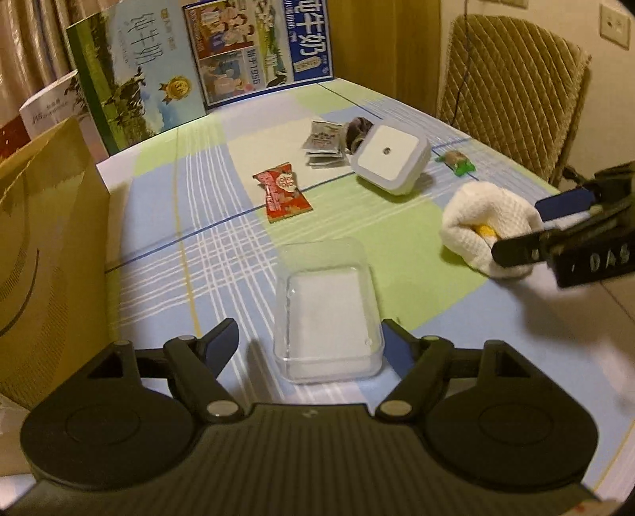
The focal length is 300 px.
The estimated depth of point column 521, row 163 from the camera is 61.3 cm.
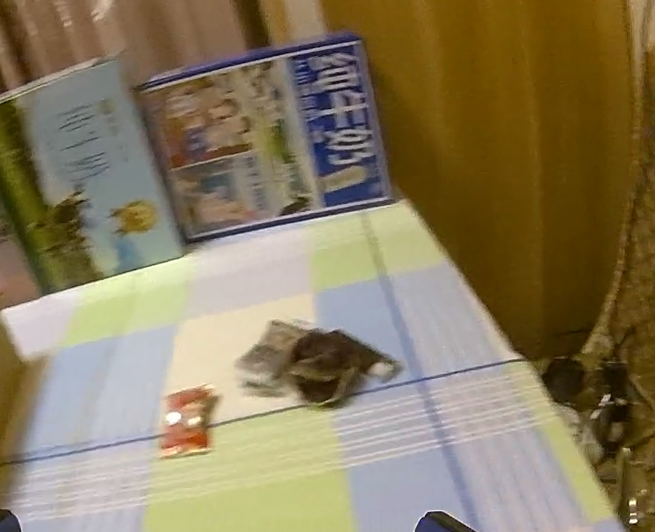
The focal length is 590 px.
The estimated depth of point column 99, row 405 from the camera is 52.5 cm.
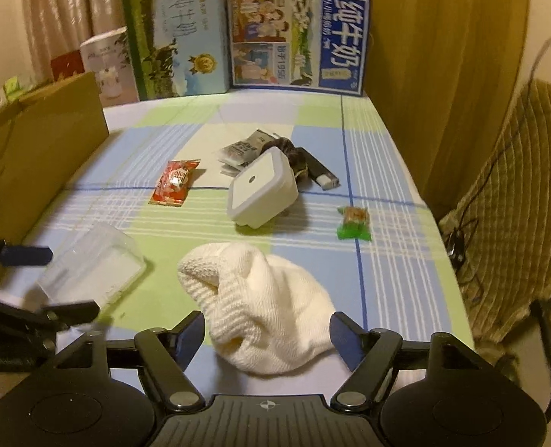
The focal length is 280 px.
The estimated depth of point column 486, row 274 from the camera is 59.1 cm.
